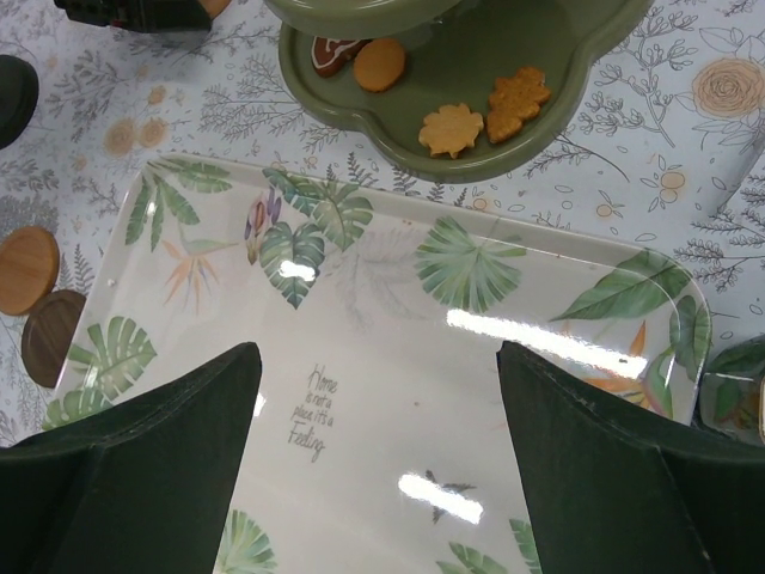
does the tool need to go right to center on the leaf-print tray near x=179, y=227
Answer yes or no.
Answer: no
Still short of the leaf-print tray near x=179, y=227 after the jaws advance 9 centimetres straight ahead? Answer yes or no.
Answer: yes
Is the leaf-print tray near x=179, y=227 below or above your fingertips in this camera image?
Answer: above
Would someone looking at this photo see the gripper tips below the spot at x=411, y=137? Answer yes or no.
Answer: yes
